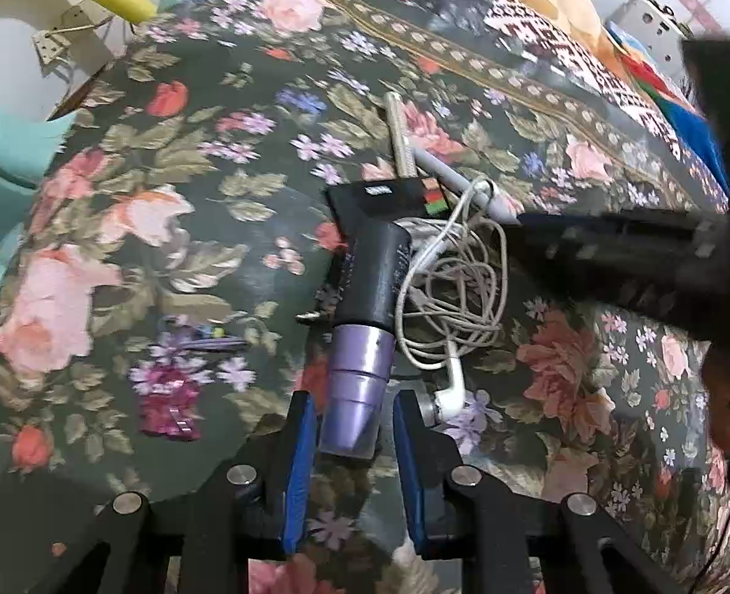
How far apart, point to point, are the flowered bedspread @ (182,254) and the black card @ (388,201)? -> 9.6 cm
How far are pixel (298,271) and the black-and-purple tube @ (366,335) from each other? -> 5.1 cm
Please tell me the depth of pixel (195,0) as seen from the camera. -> 18.0 cm
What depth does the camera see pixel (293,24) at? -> 21.9 cm
